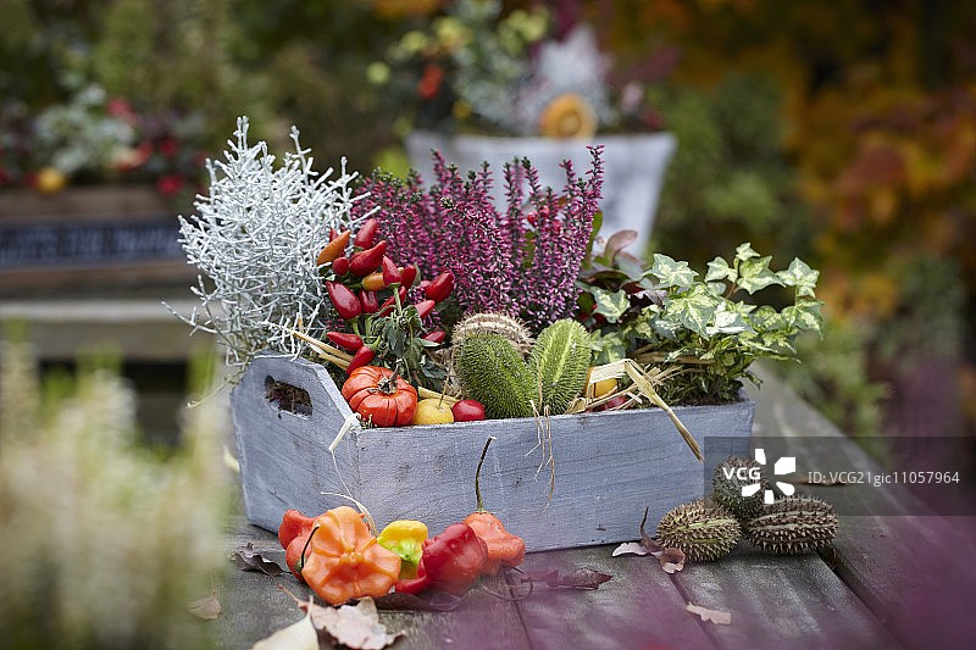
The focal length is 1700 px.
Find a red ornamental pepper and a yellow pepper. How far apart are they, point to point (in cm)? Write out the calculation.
Red ornamental pepper: at (449, 561), depth ≈ 127.2 cm
Yellow pepper: at (405, 544), depth ≈ 129.1 cm
Difference in the image plane ≈ 3.5 cm
Depth difference = 129.1 − 127.2 = 1.9 cm
Total distance = √(difference in the image plane² + depth difference²) = √(3.5² + 1.9²) = 4.0 cm
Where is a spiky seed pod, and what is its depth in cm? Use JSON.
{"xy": [792, 526], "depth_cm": 139.6}
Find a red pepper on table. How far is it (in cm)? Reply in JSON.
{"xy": [494, 531], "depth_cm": 132.9}
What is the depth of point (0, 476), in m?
0.965
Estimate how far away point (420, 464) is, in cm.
135.4
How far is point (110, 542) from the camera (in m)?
0.953
